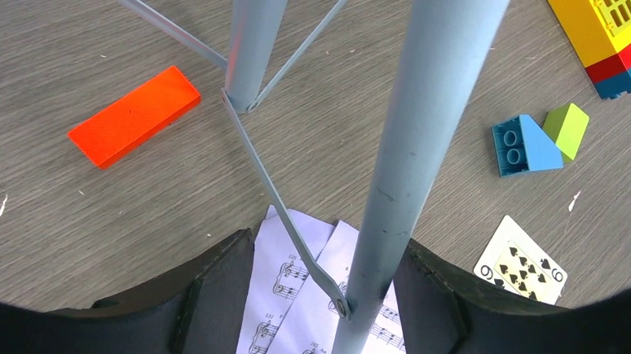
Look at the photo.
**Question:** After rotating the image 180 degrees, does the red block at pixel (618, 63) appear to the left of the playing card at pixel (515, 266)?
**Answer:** yes

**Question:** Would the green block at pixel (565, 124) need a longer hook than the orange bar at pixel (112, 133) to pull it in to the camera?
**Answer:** yes

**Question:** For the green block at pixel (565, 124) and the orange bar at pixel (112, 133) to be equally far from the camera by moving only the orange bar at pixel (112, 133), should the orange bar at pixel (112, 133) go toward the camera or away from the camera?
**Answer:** away from the camera

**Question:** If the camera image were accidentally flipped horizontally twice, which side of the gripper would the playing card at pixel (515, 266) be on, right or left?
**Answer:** right

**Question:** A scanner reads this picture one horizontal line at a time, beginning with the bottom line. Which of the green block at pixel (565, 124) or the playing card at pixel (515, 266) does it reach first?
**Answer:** the playing card

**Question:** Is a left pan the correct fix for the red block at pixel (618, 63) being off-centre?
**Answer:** no

